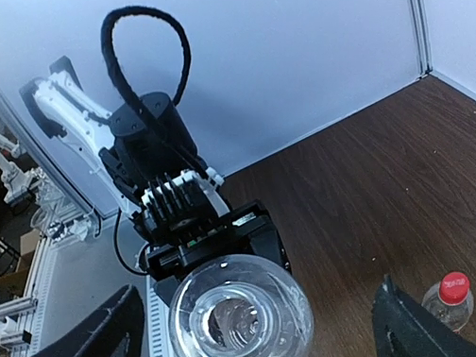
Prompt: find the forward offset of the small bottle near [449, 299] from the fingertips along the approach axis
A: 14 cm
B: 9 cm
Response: B: 9 cm

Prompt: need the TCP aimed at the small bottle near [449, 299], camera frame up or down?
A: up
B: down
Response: B: down

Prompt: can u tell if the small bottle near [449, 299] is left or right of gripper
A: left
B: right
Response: B: right

